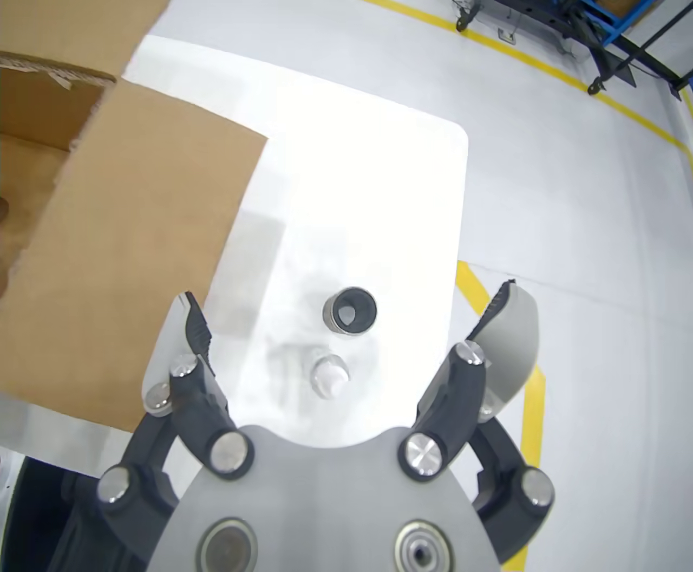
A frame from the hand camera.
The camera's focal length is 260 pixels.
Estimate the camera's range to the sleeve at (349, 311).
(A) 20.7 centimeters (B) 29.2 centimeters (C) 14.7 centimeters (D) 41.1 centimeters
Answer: B
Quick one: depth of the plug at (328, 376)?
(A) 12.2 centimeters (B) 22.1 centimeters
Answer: B
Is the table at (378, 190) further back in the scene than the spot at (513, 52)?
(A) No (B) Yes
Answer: A
